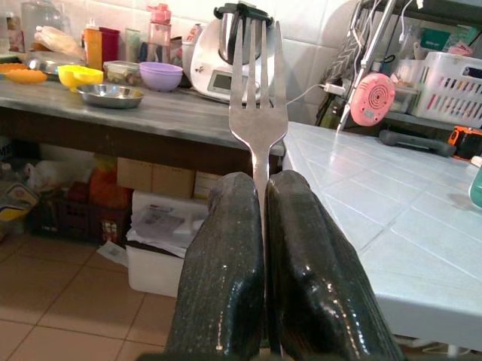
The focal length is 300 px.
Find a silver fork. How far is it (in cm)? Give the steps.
Pixel: (261, 125)
Opposite edges: (231, 131), (286, 131)
Span in the image = 286 - 231 = 55 px
Actual span ≈ 2.1 cm
Distance = focal length * actual span / span in the image = 300 * 2.1 / 55 = 11.5 cm
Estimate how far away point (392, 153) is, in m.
0.782
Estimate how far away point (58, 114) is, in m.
0.633
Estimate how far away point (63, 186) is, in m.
1.286
